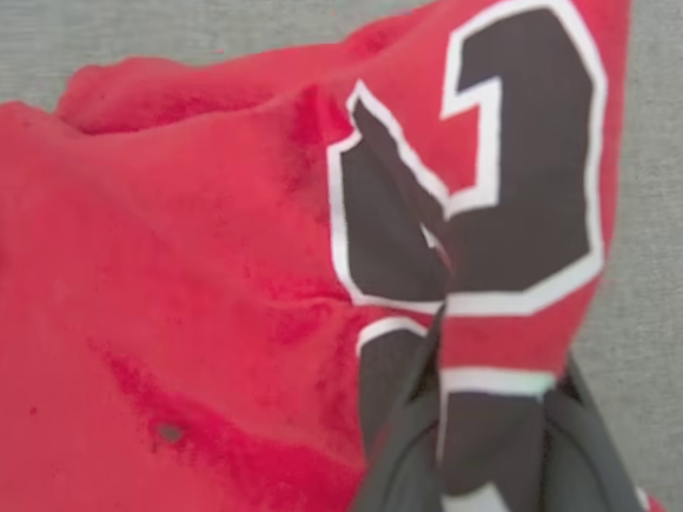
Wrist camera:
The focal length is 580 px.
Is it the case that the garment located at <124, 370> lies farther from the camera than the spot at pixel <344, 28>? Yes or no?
no

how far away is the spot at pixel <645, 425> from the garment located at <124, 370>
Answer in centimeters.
16cm

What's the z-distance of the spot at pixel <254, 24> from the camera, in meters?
0.23m

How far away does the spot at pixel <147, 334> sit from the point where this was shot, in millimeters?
162mm

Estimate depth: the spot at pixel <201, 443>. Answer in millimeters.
160mm

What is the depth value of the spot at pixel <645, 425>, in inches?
7in

